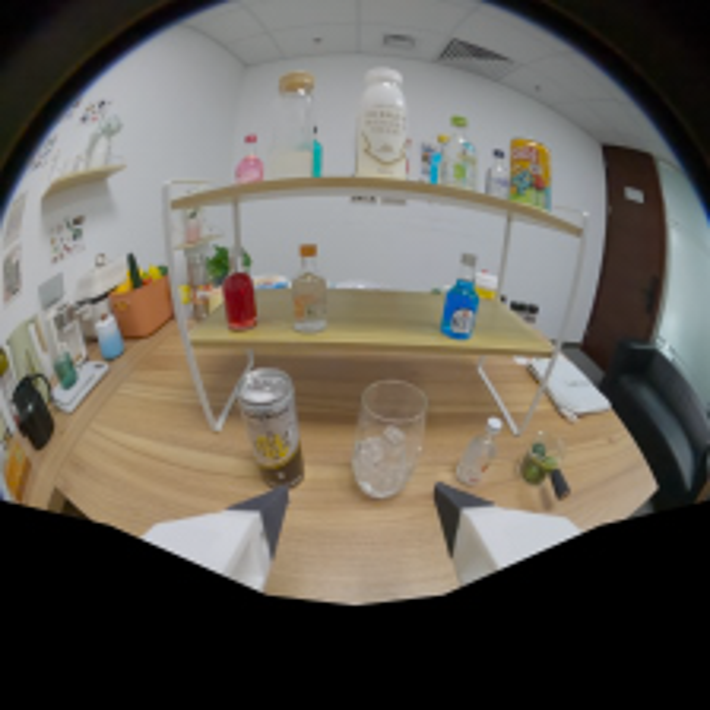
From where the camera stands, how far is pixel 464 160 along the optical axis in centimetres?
21.0

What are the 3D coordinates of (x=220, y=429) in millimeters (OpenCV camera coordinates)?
(-207, 111, 380)

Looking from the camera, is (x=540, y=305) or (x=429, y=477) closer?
(x=429, y=477)

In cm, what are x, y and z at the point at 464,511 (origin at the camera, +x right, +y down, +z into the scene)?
(4.4, 6.2, 9.2)

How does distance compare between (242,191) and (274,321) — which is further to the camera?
(274,321)

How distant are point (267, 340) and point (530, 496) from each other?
392 mm

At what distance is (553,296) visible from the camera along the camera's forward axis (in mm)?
2106

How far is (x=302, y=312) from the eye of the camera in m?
0.296

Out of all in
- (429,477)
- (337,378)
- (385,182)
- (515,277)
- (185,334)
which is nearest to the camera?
(385,182)

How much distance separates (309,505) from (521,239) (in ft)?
8.011

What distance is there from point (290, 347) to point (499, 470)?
323 mm

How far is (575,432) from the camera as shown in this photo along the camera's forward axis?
0.372m

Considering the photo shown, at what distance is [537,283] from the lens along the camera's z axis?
2052 millimetres

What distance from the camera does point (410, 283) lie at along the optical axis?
6.882ft

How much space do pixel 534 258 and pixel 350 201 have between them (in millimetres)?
1632

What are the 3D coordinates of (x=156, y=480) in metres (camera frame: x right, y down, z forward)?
(-0.272, 0.170, 0.277)

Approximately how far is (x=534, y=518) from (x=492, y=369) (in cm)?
53.9

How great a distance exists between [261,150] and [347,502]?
2.230 meters

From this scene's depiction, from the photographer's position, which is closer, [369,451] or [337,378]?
[369,451]

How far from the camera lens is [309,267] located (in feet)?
0.937

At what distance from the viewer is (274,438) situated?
255mm

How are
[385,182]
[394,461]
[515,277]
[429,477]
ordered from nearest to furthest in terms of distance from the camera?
[385,182]
[394,461]
[429,477]
[515,277]

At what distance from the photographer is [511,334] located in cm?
33.6
